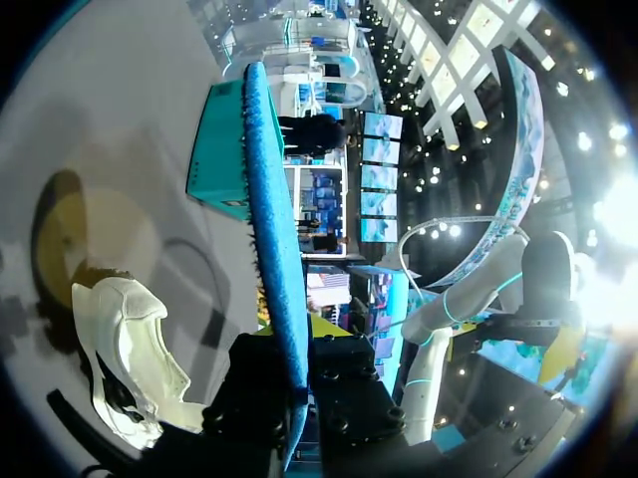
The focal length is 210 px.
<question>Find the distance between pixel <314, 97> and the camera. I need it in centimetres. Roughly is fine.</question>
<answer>around 508 cm</answer>
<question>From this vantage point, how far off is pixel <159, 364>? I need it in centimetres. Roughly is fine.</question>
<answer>around 16 cm</answer>
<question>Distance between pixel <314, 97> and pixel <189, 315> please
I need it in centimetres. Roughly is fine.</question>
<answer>around 633 cm</answer>
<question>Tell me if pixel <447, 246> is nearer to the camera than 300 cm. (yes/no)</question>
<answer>no</answer>
